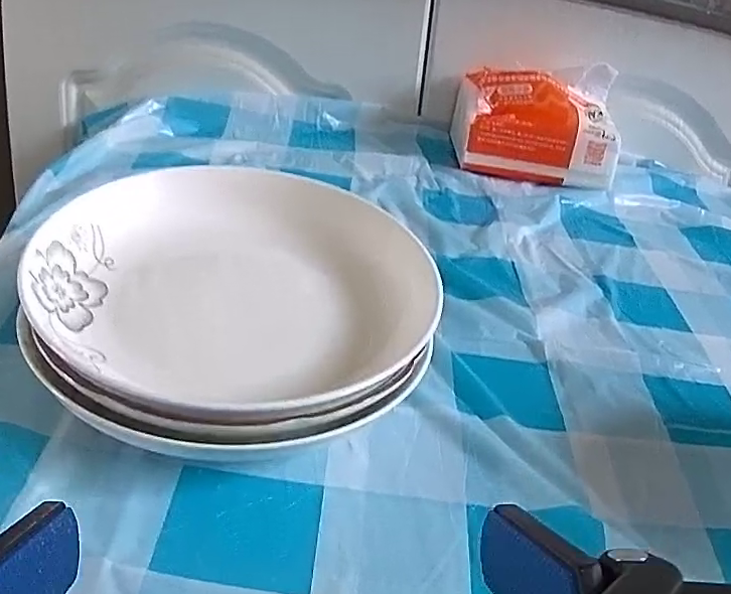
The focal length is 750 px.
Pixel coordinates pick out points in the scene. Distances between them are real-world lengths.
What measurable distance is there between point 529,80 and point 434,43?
0.10 meters

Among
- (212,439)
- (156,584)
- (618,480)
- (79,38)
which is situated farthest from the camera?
(79,38)

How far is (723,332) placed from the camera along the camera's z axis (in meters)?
0.41

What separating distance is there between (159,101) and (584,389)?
0.44 meters

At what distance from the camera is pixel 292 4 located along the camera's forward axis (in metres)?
0.62

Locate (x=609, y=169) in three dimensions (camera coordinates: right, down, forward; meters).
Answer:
(0.197, -0.103, 0.577)

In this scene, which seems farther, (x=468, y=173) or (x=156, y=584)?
(x=468, y=173)

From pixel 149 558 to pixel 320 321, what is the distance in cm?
13.6

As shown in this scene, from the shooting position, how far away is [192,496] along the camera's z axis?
0.24m

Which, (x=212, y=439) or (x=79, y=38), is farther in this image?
(x=79, y=38)

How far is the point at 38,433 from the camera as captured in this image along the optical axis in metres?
0.26

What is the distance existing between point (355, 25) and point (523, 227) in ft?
0.88

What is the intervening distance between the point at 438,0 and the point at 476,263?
309 millimetres

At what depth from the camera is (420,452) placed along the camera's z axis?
0.28 m

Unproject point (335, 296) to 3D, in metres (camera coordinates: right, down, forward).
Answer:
(-0.014, 0.000, 0.343)

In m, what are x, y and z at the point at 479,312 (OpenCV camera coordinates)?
(0.058, 0.008, 0.380)

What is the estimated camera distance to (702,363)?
0.37m

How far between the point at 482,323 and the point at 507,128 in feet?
0.80

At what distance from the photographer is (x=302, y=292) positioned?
1.127 ft

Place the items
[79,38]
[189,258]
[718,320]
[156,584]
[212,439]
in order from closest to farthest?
1. [156,584]
2. [212,439]
3. [189,258]
4. [718,320]
5. [79,38]

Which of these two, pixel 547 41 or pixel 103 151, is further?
pixel 547 41

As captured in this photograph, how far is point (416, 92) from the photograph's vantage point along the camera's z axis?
0.67m

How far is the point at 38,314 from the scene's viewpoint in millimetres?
266
